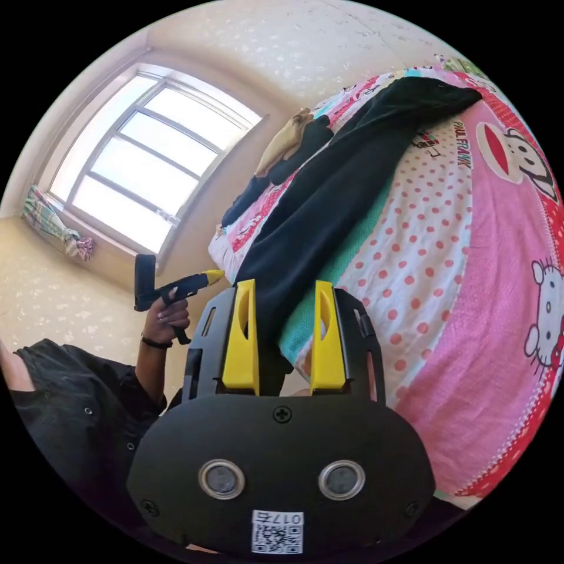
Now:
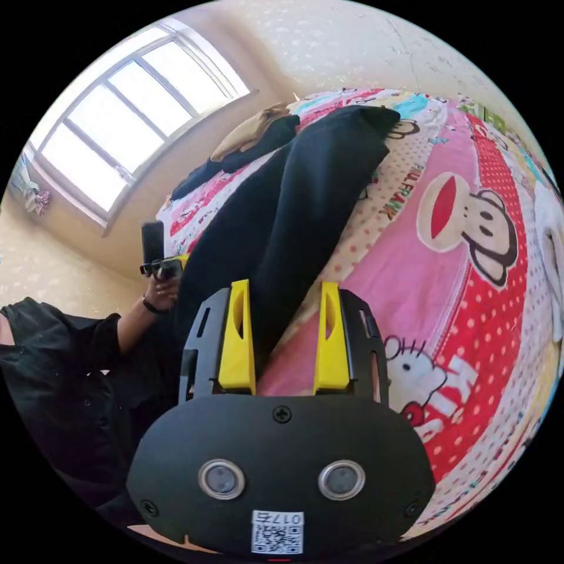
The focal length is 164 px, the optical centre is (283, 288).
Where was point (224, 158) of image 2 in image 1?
[269, 171]
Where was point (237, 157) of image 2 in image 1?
[283, 166]
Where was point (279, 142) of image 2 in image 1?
[320, 141]
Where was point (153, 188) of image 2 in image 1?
[197, 226]
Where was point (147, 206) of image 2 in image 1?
[195, 242]
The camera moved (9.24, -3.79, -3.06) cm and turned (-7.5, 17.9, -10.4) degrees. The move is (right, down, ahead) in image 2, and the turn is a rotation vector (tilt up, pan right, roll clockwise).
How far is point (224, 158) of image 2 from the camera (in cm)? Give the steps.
Match in image 1: (269, 171)
Lens distortion: too large to triangulate
Depth by eye ~ 43.6 cm
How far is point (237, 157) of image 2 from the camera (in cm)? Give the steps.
Match in image 1: (283, 166)
Lens distortion: too large to triangulate
Depth by eye ~ 41.6 cm
